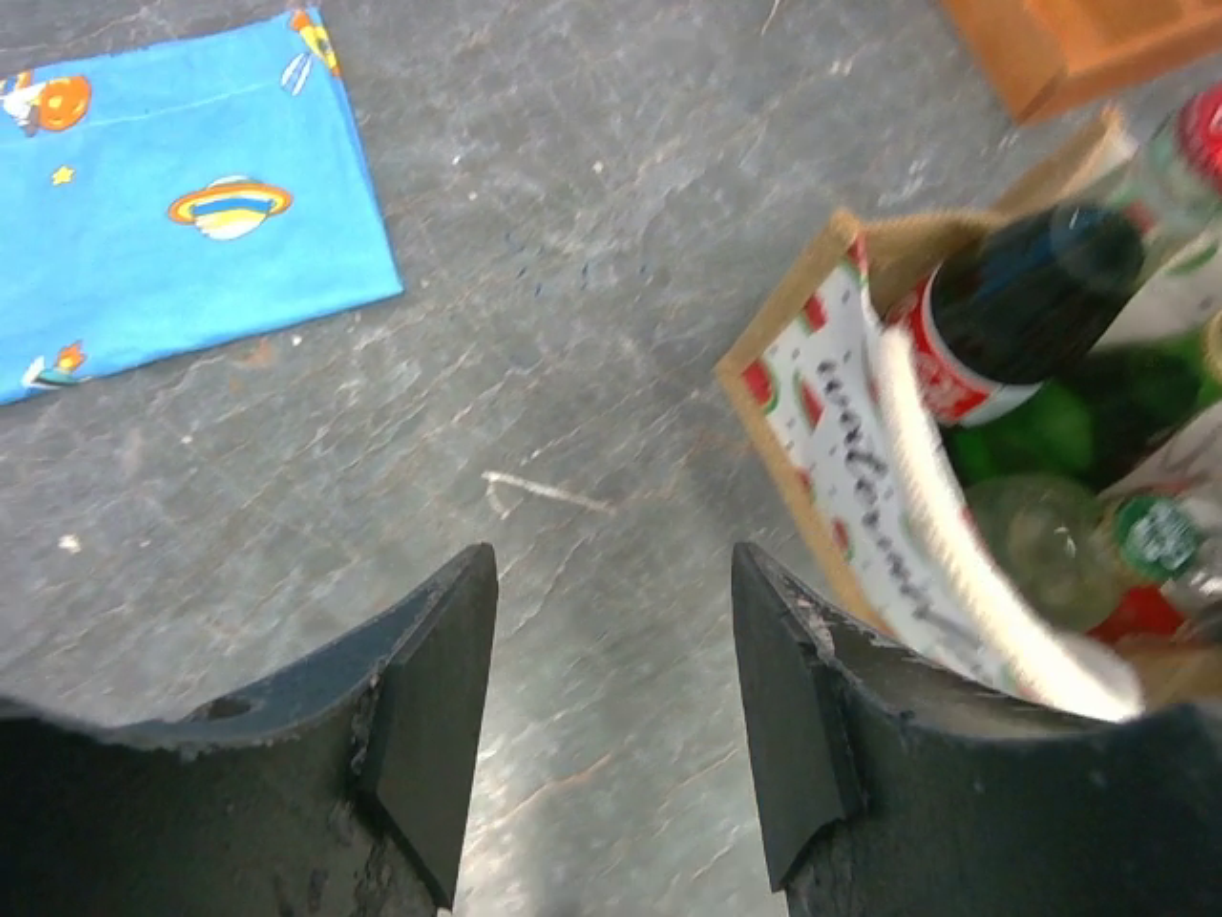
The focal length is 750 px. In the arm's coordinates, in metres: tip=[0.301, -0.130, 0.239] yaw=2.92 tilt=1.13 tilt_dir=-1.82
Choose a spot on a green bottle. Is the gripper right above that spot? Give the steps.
Green bottle: pixel (1096, 419)
Where the gripper would land: (593, 610)
Gap right in the picture ≈ 0.185 m
Gap up in the picture ≈ 0.062 m
Picture right, in the arm's axes = (cos(yaw), sin(yaw)) = (cos(2.92), sin(2.92)) = (-0.976, 0.220)
Picture up, in the arm's axes = (-sin(yaw), cos(yaw)) = (-0.220, -0.976)
Move = gap right · picture right + gap up · picture up = 0.185 · (-0.976, 0.220) + 0.062 · (-0.220, -0.976) = (-0.194, -0.020) m
Target = tip + move = (0.301, -0.130) + (-0.194, -0.020) = (0.107, -0.150) m
Distance to move = √((-0.194)² + (-0.020)²) = 0.195 m
Lined up (within 0.02 m)? 0.195 ≥ 0.02, so no
